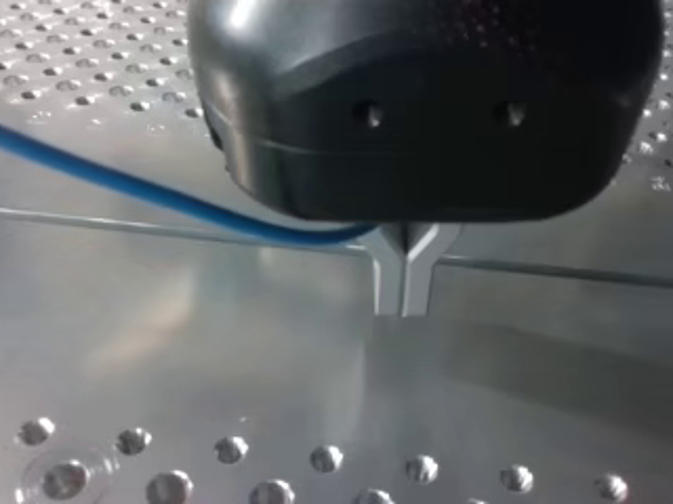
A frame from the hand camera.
**Question:** What's the distance to point <3, 66> from the camera position? Tell me briefly.
**Answer:** It's about 25.8 centimetres away.

**Question:** Camera distance of the thin rod at <583, 276>? Tell me briefly.
**Answer:** It's about 18.6 centimetres away.

**Question:** Which is more close to camera, point <152, 225> or point <526, 374>? Tell me briefly.
**Answer:** It looks like point <526, 374> is nearer.

**Question:** 40 centimetres — is point <512, 385> closer than that to the camera?
**Answer:** Yes.

**Question:** Work out how far point <398, 425> is from the camera's viewpoint. Tell me briefly.
**Answer:** Approximately 14.0 centimetres.

